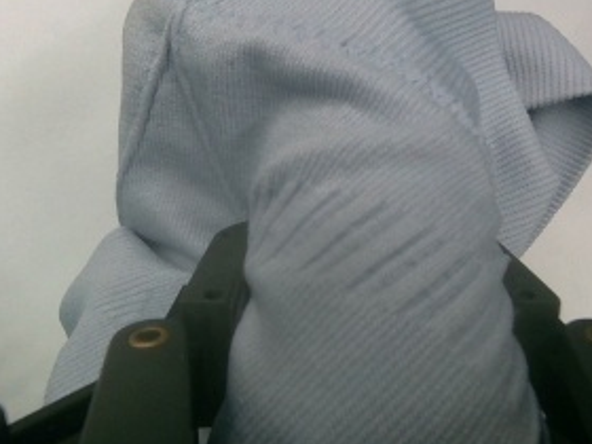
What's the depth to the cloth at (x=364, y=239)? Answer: 2.9in
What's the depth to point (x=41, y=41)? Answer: 10.3in
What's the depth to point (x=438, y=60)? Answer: 3.6in
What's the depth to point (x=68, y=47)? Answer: 10.4in
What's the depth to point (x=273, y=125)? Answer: 3.7in
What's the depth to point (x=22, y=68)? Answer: 10.1in
